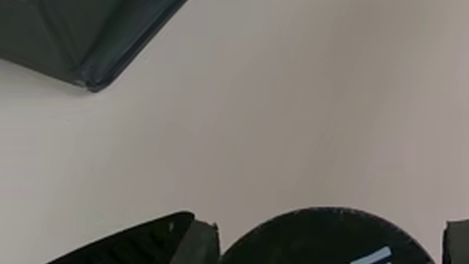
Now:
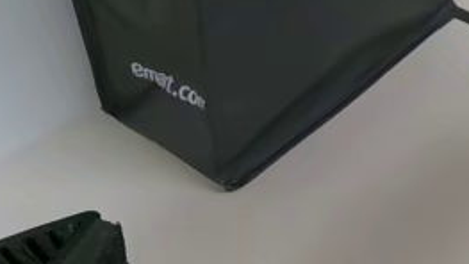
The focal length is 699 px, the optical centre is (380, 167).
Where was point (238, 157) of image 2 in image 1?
[93, 50]
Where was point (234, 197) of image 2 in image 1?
[103, 96]
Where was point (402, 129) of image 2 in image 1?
out of view
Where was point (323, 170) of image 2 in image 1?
[204, 44]
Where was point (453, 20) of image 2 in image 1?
out of view
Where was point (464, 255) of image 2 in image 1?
[387, 103]
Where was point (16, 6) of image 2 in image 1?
out of view
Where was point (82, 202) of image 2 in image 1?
out of view
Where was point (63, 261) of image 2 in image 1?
on the gripper
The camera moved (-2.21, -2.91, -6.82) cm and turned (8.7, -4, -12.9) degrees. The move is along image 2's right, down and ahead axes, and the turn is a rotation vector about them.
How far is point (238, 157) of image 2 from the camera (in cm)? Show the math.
In image 1: (93, 50)
Lens distortion: small
Without the rotation = (93, 50) rotated by (-8.7, 4, 12.9) degrees = (173, 105)
Parallax in x = 173 - 238 = -65 px
Pixels from centre = 173 - 380 = -207 px
Depth = (focal length · move right - pixels from centre · move ahead) / parallax = (699 · (-2.21) - (-207) · (-6.82)) / (-65) = (-1544.79 - 1411.74) / (-65) = -2956.53 / (-65) = 45.5 cm
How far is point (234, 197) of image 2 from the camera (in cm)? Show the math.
In image 1: (103, 96)
Lens distortion: small
Without the rotation = (103, 96) rotated by (-8.7, 4, 12.9) degrees = (170, 149)
Parallax in x = 170 - 234 = -64 px
Pixels from centre = 170 - 380 = -210 px
Depth = (focal length · move right - pixels from centre · move ahead) / parallax = (699 · (-2.21) - (-210) · (-6.82)) / (-64) = (-1544.79 - 1432.2) / (-64) = -2976.99 / (-64) = 46.5 cm
